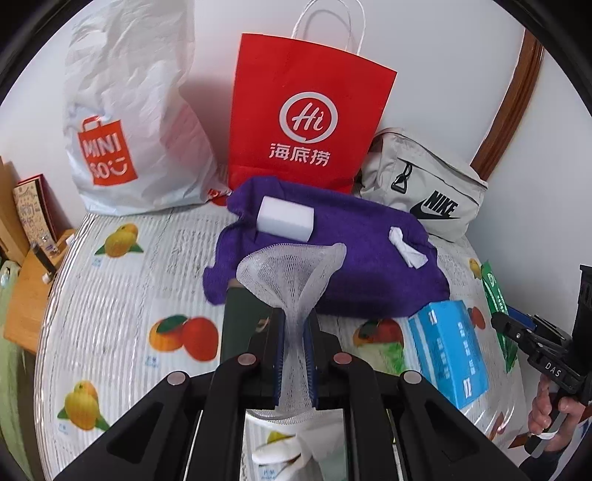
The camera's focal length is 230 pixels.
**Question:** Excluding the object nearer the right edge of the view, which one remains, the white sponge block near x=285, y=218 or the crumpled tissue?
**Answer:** the white sponge block

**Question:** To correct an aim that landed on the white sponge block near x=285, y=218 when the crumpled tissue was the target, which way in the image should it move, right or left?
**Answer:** right

